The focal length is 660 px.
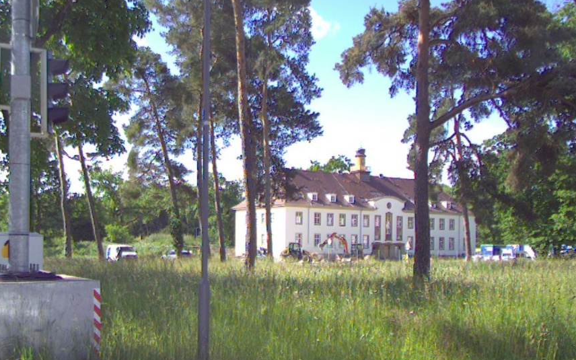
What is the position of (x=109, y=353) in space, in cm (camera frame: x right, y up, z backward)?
(-181, -169, -644)

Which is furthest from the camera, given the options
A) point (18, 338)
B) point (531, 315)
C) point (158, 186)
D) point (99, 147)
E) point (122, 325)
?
point (158, 186)

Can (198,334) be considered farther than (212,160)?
No

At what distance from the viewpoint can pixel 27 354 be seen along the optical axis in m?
5.95

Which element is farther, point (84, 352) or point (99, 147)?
point (99, 147)

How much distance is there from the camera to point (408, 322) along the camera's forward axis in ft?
26.7

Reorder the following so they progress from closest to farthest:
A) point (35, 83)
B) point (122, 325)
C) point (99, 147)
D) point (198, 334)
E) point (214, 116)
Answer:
1. point (198, 334)
2. point (35, 83)
3. point (122, 325)
4. point (99, 147)
5. point (214, 116)

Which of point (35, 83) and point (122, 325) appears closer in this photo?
point (35, 83)

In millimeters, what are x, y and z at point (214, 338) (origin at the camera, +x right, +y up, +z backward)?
(-749, -1554, -6685)

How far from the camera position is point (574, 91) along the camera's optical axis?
51.1 ft

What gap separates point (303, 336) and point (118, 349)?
6.94 ft

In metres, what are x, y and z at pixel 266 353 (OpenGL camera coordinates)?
(-0.23, -1.70, -6.74)

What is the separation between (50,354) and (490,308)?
5423 millimetres

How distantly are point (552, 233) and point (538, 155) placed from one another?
7056cm

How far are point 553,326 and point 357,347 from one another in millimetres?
2569

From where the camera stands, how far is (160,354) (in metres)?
6.54

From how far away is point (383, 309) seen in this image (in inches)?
358

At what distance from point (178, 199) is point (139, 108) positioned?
890cm

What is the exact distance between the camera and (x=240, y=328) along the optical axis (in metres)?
7.37

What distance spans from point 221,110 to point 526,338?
4536 centimetres

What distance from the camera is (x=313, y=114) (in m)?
58.4

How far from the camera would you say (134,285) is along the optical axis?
10.5 meters

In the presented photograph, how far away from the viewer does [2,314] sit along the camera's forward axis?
587 centimetres
